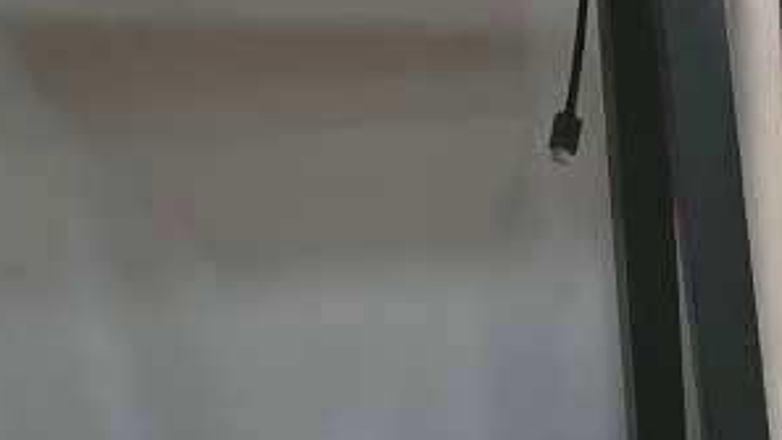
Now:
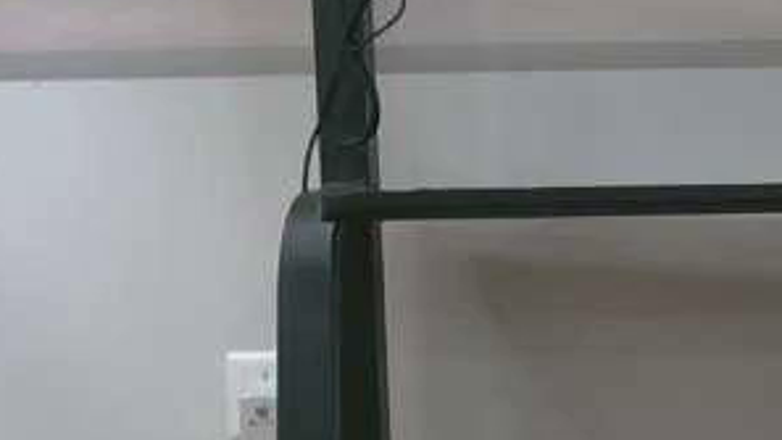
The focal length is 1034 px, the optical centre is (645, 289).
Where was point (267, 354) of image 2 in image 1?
out of view
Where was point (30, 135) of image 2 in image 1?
out of view
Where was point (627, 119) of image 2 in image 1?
out of view
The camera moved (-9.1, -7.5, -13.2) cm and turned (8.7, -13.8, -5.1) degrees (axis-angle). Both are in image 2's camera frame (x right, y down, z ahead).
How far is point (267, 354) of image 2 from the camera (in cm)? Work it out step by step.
Match in image 1: out of view, so can't triangulate
Depth ≈ 96.1 cm
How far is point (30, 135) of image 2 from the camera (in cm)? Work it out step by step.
Match in image 1: out of view, so can't triangulate
Depth ≈ 92.6 cm
